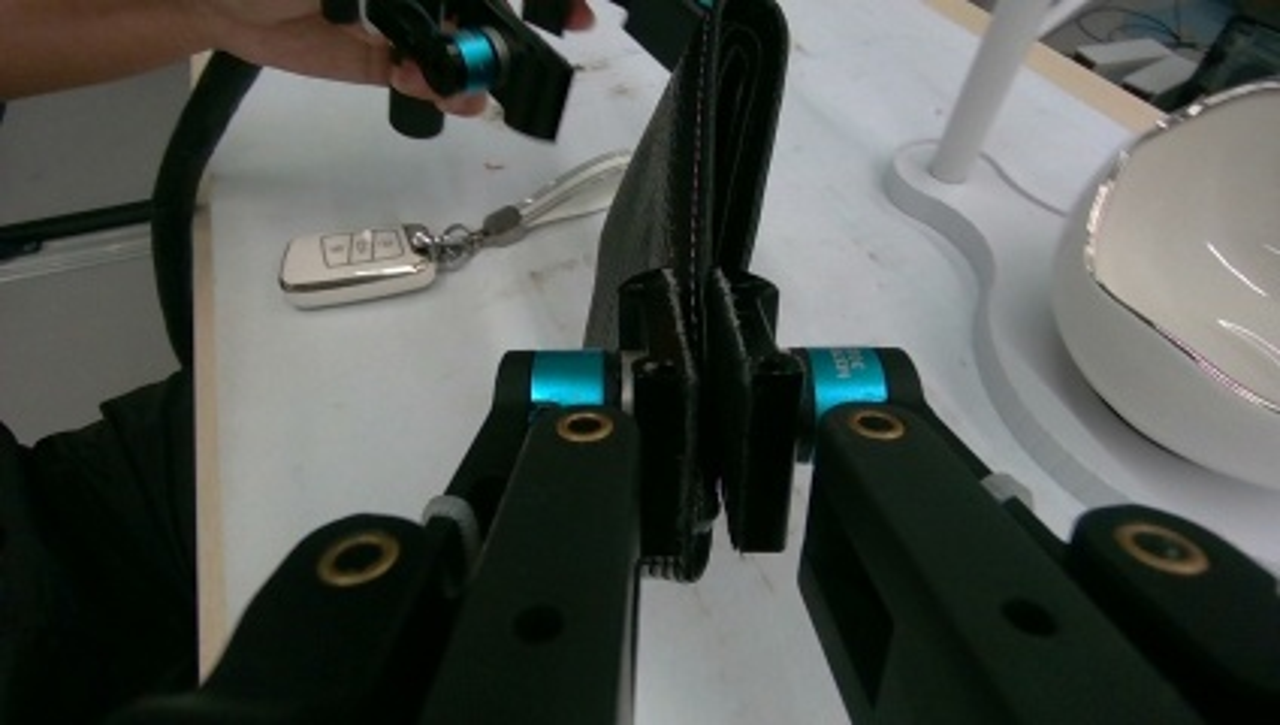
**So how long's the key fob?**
6.5 cm

